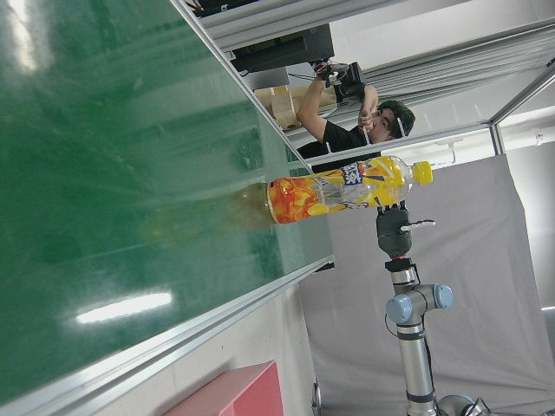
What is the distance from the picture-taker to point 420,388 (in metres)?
1.158

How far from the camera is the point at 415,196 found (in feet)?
5.392

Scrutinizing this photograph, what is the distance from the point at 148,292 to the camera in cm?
21.4

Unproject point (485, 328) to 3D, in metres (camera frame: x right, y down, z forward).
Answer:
(0.800, 0.467, 1.550)

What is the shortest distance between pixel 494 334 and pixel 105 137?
171.0 cm

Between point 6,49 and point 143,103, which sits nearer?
point 6,49

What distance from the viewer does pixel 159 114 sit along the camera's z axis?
26.4cm

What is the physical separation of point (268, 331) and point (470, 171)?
1.047 m

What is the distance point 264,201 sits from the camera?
1.721 ft

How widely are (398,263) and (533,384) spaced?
0.776 meters

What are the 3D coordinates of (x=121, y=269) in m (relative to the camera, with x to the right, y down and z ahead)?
(-0.076, 0.030, 0.194)

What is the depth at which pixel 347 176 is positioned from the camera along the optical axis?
55.7cm

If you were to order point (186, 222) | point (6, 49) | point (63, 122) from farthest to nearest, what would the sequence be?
1. point (186, 222)
2. point (63, 122)
3. point (6, 49)

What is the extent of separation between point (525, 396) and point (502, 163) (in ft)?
2.928

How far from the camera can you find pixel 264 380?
788mm

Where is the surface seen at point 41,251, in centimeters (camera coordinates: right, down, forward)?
(-8.8, 1.6, 14.8)

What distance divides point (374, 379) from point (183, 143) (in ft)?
5.242

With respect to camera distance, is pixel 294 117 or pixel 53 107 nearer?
pixel 53 107

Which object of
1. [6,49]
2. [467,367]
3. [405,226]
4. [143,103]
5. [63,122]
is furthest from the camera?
[467,367]

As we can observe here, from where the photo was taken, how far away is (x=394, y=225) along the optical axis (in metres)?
1.327

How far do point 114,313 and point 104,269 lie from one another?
0.021 metres

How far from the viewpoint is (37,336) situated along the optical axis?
0.467 feet

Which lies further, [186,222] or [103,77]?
[186,222]
